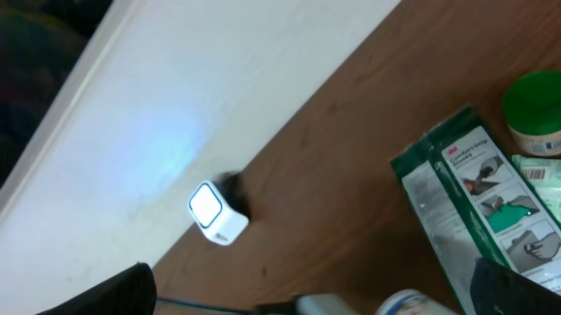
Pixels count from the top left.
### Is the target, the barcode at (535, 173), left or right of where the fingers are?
right

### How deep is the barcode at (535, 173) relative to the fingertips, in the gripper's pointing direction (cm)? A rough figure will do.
25 cm

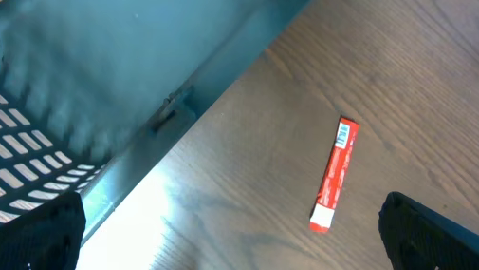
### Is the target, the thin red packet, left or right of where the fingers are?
right

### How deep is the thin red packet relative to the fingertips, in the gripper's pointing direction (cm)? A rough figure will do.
25 cm

